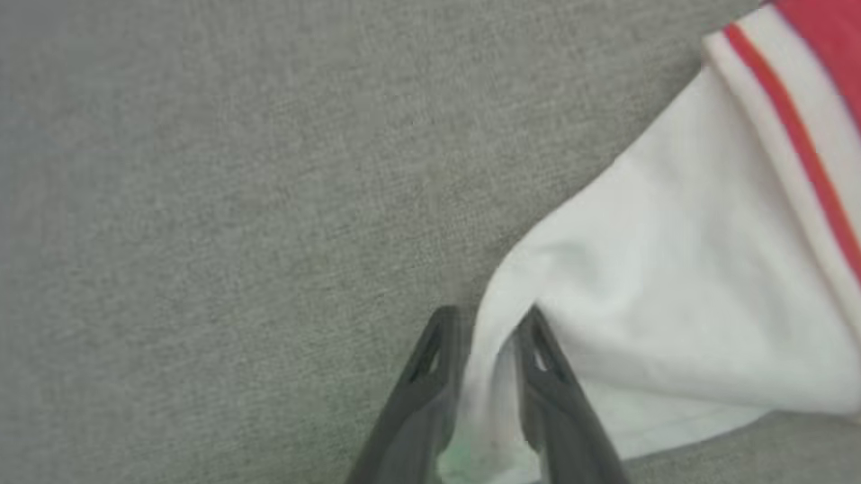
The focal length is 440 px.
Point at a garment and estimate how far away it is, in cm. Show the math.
Position in the image: (788, 266)
Edge pixels: (719, 32), (761, 414)
Size in pixels = √((761 - 719)² + (414 - 32)²) = 384 px
Actual size ≈ 8.9 cm
Distance from the camera = focal length × actual size / size in pixels = 440 × 8.9 / 384 = 10.2 cm
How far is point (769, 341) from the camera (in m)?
0.10
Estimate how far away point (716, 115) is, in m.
0.10
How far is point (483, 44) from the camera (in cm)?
11.5
